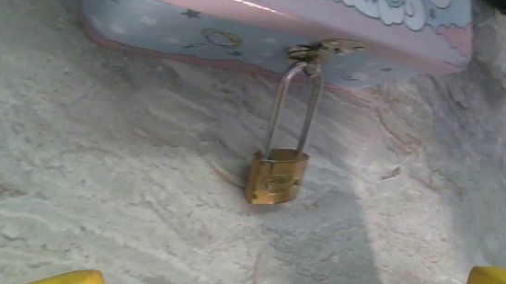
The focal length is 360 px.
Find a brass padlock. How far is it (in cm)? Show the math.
Location: (277, 173)
Endpoints: (269, 203), (305, 61)
Span in pixels = √((305 − 269)² + (203 − 61)²) = 146 px
Real span ≈ 7.1 cm
Depth = focal length × real span / span in pixels = 360 × 7.1 / 146 = 17.5 cm
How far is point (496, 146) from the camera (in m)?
0.37
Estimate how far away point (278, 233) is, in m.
0.20
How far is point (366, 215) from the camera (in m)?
0.24
